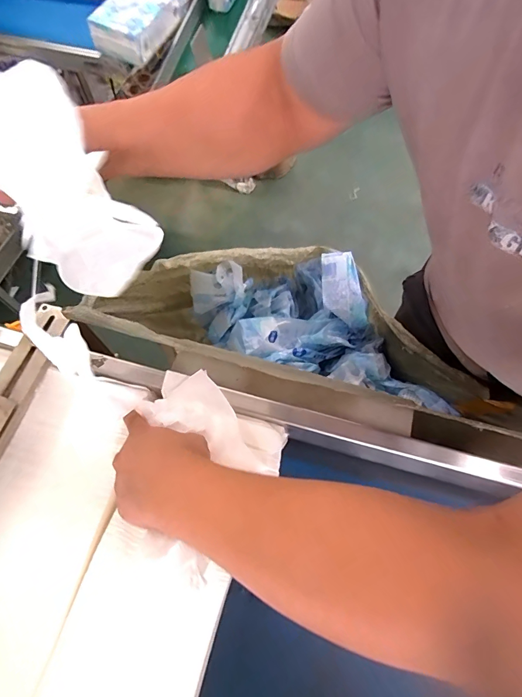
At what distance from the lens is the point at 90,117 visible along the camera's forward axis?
13.47 inches

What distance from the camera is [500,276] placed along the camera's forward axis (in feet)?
0.90

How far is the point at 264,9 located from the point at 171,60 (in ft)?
1.59

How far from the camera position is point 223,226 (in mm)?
1854

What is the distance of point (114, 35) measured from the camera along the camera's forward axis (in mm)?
1102

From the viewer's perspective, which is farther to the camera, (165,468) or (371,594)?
(165,468)

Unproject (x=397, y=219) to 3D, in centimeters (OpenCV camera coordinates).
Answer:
(72.2, -68.1, 192.8)

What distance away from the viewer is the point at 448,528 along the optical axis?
0.690ft

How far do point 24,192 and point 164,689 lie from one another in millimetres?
499

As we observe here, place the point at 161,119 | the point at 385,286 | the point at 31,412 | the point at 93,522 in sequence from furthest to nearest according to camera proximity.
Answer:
the point at 385,286
the point at 31,412
the point at 93,522
the point at 161,119

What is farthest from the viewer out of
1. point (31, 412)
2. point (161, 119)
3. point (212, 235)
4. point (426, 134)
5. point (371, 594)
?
point (212, 235)

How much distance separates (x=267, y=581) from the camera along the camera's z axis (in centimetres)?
22.9

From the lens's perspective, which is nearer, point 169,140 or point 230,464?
point 169,140

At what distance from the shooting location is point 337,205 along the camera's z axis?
1.93m

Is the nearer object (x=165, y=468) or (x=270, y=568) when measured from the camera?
(x=270, y=568)

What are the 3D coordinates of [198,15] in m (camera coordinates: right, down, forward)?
(-0.253, -1.353, 1.479)

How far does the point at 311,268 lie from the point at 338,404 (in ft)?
1.11

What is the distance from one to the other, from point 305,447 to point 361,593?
34.5cm

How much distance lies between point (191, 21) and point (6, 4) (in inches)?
26.03

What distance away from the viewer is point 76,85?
1631 mm

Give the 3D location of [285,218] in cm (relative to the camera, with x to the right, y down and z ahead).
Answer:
(13.2, -69.3, 193.6)

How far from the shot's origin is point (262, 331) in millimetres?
736

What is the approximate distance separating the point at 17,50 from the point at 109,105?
4.867 ft
